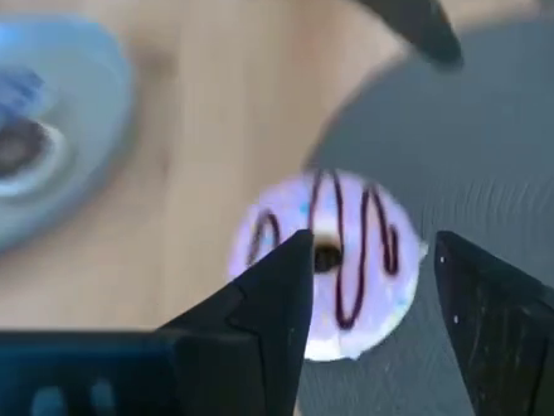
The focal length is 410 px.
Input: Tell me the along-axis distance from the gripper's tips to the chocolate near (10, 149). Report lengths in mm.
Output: 121 mm.
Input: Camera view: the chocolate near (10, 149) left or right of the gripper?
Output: Left.
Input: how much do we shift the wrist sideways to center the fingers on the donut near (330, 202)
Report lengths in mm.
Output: Left: 14 mm.
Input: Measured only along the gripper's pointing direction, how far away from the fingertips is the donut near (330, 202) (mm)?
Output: 69 mm.
